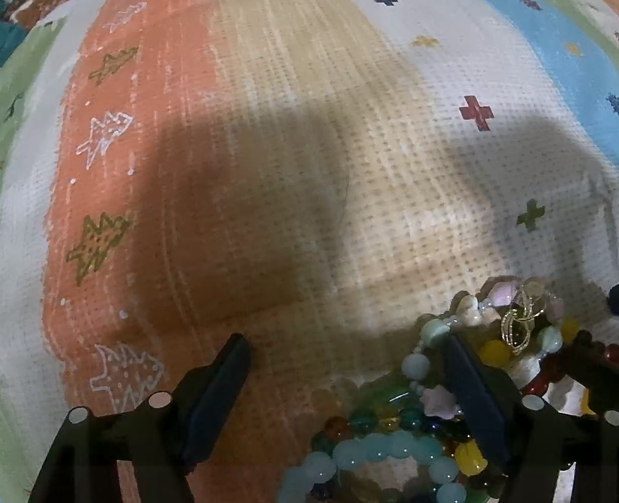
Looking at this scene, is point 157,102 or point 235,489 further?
point 157,102

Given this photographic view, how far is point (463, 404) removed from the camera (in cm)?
8.0

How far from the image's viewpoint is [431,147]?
0.120 metres

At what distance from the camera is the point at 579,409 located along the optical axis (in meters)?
0.090

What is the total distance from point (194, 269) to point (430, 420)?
0.104m

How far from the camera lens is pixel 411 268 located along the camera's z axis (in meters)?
0.111

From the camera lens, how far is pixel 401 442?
9.3 cm

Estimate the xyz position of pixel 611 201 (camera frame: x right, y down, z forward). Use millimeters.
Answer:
(150, -27, 101)

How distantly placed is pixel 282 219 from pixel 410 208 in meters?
0.049

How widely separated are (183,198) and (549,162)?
0.555 ft

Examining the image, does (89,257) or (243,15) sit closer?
(89,257)

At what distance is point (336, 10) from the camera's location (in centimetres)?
15.2

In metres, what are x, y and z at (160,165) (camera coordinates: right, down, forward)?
(-0.070, -0.040, 0.130)

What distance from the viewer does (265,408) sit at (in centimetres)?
10.5

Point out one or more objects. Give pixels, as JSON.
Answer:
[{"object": "pale blue bracelet", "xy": [376, 453]}, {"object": "pastel charm bracelet", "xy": [494, 322]}]

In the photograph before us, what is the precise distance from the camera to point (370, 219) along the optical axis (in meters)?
0.115

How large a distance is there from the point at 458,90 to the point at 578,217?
85 millimetres

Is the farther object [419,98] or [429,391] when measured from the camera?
[419,98]
